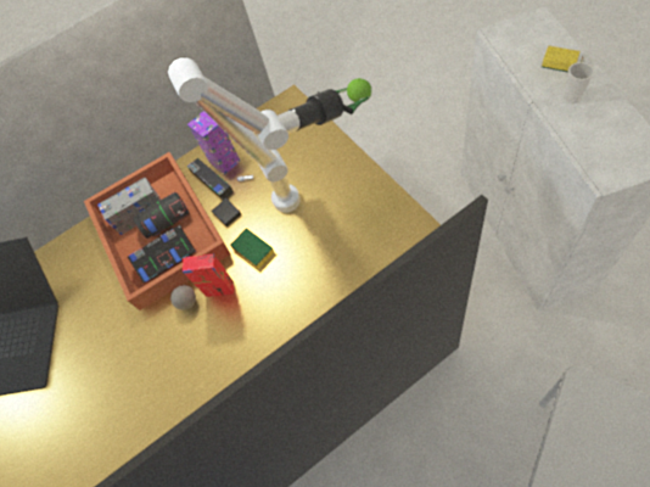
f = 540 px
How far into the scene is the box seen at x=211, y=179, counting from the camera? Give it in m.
1.65 m

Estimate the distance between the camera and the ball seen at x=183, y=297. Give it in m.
1.45 m

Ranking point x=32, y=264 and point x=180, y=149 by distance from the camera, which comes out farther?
point x=180, y=149

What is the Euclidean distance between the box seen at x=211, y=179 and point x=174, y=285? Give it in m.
0.35 m

